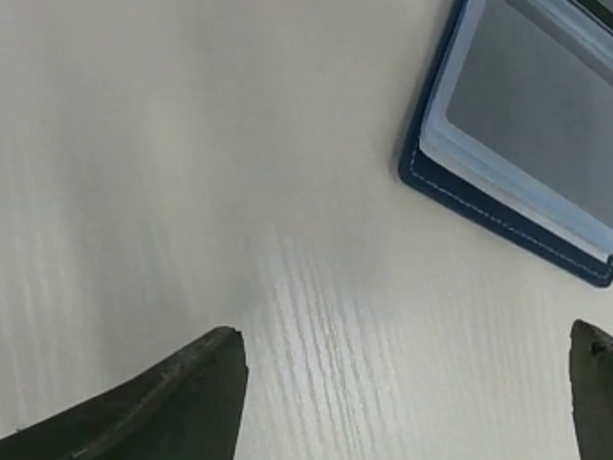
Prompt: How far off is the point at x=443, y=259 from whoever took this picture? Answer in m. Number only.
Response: 0.229

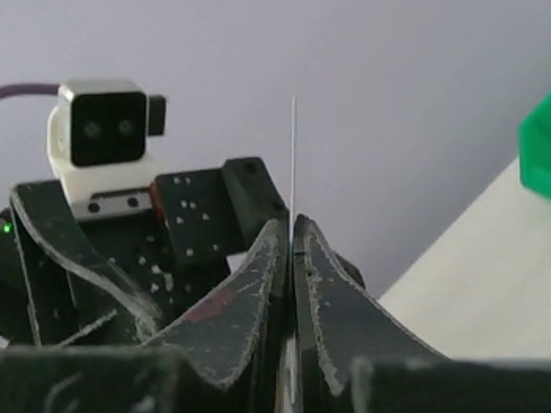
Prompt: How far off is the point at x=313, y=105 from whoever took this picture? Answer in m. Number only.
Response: 0.746

